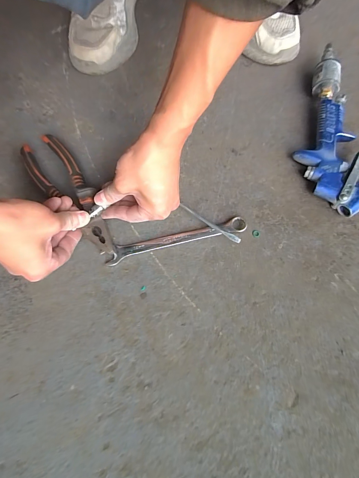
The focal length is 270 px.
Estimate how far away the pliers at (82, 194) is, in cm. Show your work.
Edge pixels: (26, 144), (110, 265)
Physical span across the view: about 19.3 cm
Span in the image = sqrt((110 - 26)^2 + (265 - 144)^2) = 147 px
Distance = focal length * physical span / span in the image = 270 * 19.3 / 147 = 35.4 cm
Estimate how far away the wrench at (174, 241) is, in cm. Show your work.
Edge pixels: (113, 255), (245, 221)
Physical span across the view: about 17.1 cm
Span in the image = sqrt((245 - 113)^2 + (255 - 221)^2) = 136 px
Distance = focal length * physical span / span in the image = 270 * 17.1 / 136 = 33.9 cm
